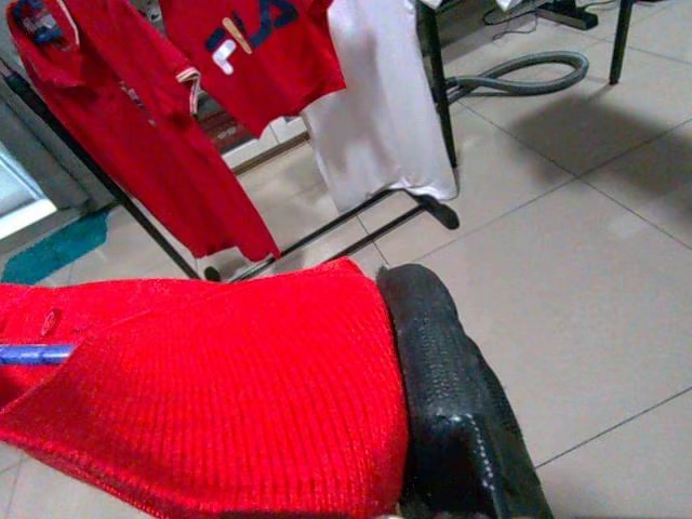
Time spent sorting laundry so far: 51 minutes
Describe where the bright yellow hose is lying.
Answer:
The hose is grey, lying on the floor.
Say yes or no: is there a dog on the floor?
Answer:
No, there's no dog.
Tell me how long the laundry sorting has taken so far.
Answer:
The laundry sorting has taken 51 minutes so far.
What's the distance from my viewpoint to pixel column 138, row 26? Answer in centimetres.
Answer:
67.7 cm
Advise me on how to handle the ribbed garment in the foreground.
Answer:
Grip a broad fold of the fabric gently and lift slowly so the knit doesn't snag or stretch.
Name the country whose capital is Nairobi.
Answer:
Kenya
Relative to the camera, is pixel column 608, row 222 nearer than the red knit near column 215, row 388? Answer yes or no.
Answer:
No
